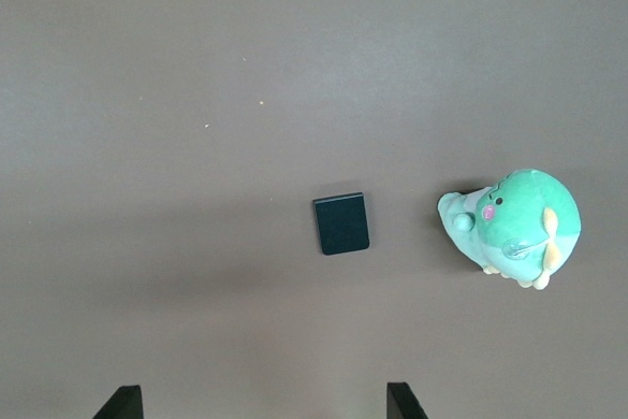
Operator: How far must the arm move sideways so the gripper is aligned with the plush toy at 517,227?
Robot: Right: 25.1 centimeters.
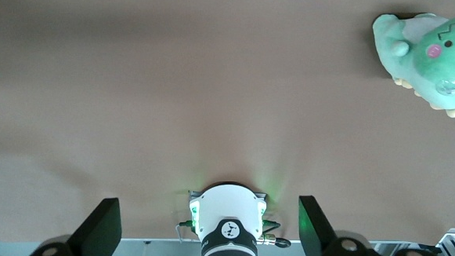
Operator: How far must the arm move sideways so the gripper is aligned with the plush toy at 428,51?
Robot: Right: 26.9 centimeters.
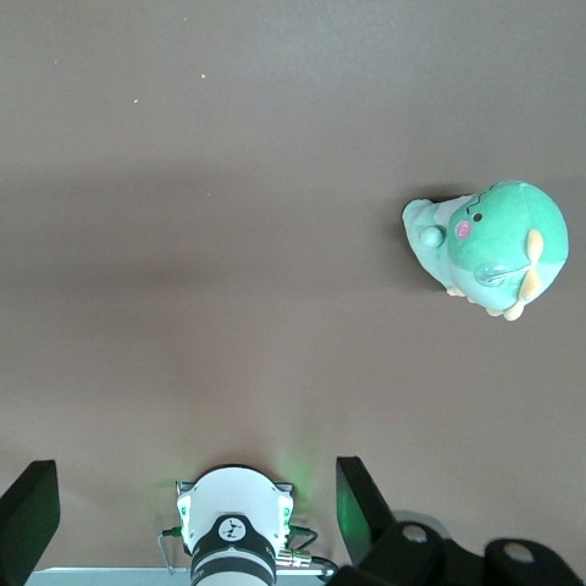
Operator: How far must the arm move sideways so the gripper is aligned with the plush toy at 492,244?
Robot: Right: 25.4 centimeters.
